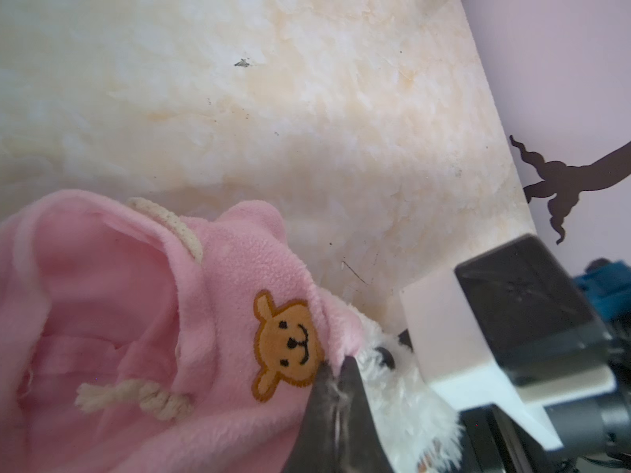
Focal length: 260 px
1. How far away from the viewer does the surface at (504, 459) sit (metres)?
0.111
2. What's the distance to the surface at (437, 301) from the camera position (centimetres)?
8.1
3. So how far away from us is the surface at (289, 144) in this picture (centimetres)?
22.9
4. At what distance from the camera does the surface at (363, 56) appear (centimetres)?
31.0
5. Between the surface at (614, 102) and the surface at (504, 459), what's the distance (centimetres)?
66.5
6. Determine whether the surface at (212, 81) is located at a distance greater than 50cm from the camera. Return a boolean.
false
